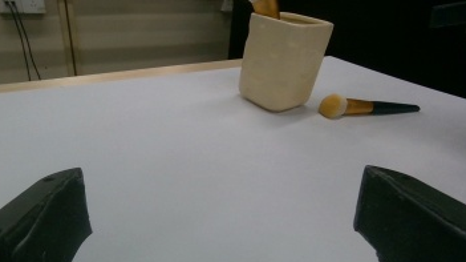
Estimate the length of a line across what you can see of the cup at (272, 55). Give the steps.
True size ≈ 9.8 cm
Endpoints: (245, 46), (318, 70)
Size in pixels = sqrt((318 - 245)^2 + (70 - 46)^2) = 77 px
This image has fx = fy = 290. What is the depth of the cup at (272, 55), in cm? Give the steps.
Distance = focal length * true size / size in pixels = 290 * 9.8 / 77 = 36.9 cm
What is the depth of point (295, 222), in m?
0.219
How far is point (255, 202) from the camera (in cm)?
23.3
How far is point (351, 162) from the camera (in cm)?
29.7
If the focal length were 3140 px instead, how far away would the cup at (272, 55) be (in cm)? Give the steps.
Distance = focal length * true size / size in pixels = 3140 * 9.8 / 77 = 399.6 cm
